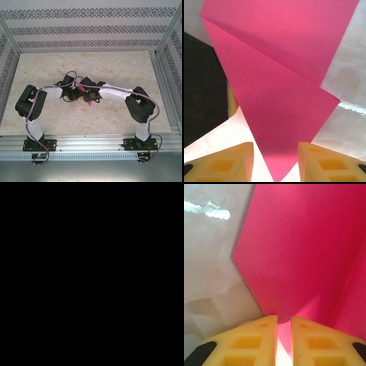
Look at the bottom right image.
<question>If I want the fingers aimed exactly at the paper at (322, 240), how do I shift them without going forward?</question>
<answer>Right by 19 millimeters; up by 42 millimeters.</answer>
